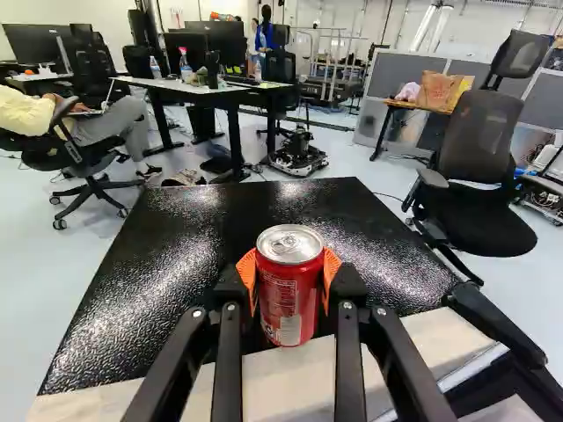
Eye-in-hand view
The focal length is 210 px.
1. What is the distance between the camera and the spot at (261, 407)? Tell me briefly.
0.165 m from the camera.
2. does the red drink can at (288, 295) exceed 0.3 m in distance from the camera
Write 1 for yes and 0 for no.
0
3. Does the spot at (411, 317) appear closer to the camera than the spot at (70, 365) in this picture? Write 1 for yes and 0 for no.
0
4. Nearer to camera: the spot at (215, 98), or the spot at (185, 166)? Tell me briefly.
Looks like the spot at (215, 98).
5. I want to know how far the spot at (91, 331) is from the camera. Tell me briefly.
Estimated at 0.196 m.
